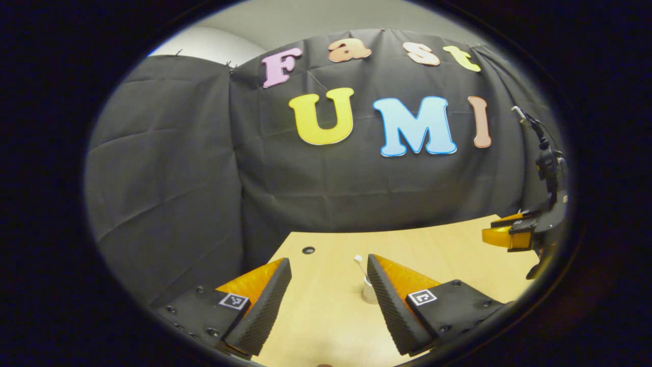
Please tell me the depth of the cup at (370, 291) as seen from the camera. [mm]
About 338 millimetres from the camera.

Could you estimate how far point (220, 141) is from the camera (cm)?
Its depth is about 81.9 centimetres.

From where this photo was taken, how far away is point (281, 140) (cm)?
83.6 centimetres or so.

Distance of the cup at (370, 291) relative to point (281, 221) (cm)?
Best guess: 71.4 centimetres.

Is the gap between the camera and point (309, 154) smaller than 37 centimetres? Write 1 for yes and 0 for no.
0

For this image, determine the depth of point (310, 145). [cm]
Somewhere near 80.4 centimetres.

